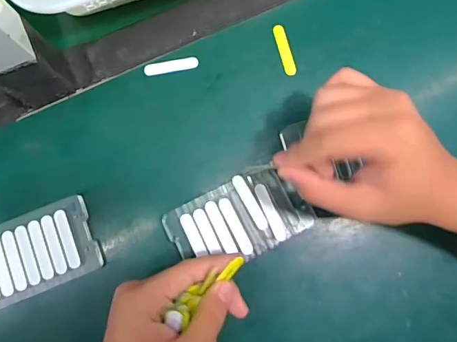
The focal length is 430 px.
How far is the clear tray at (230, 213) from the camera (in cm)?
38.3
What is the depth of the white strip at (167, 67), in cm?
41.7
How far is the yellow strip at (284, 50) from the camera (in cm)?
42.0
